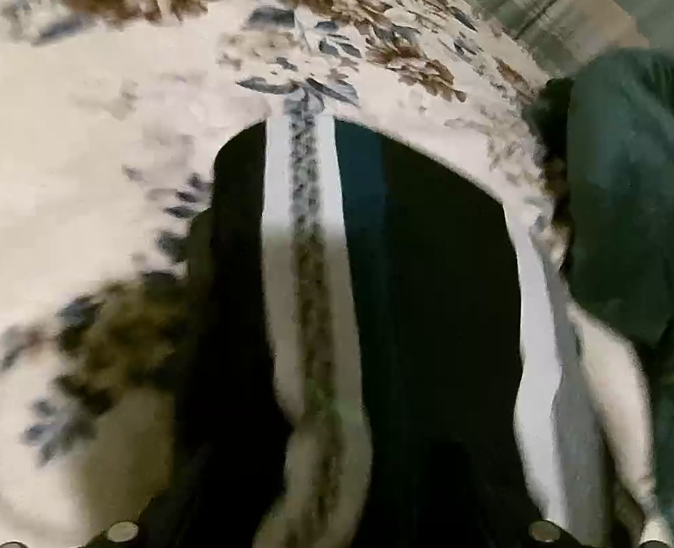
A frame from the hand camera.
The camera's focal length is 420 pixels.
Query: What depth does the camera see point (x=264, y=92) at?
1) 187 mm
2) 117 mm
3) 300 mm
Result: 3) 300 mm
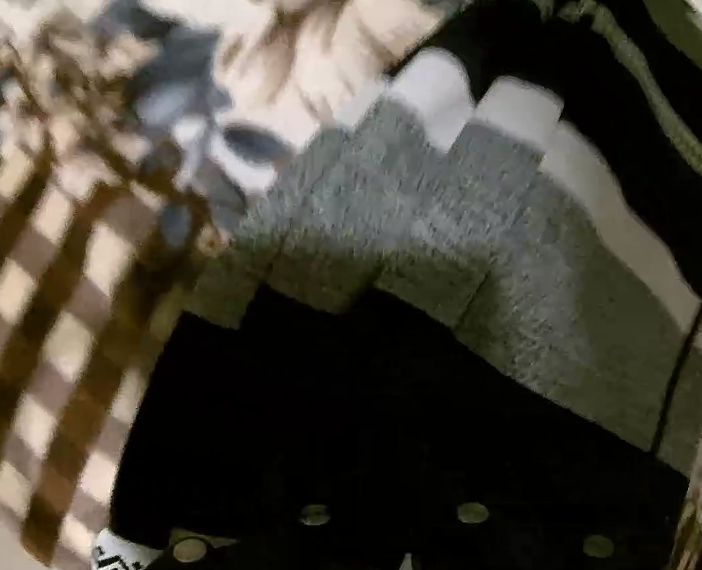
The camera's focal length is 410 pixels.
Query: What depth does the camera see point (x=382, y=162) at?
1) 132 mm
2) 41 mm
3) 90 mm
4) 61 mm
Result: 1) 132 mm
